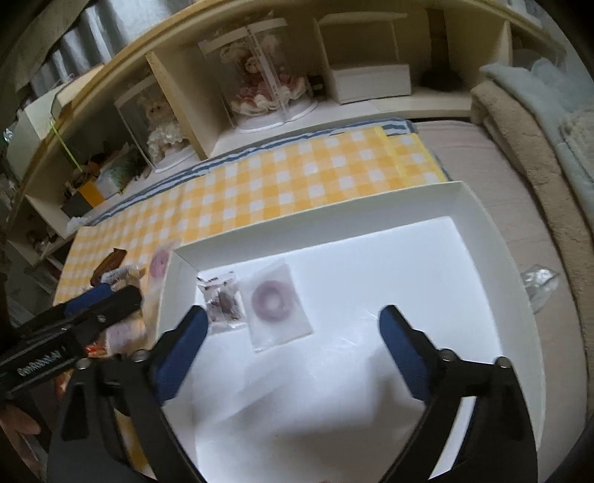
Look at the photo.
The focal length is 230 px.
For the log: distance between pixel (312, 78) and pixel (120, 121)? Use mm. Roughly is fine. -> It's about 607 mm.
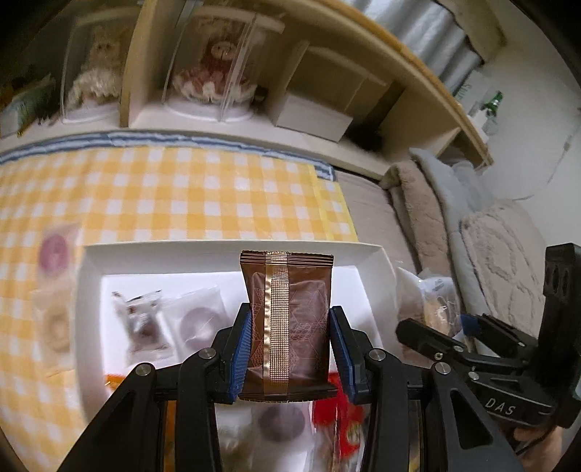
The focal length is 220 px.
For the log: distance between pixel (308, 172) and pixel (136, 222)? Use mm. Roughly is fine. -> It's about 237 mm.
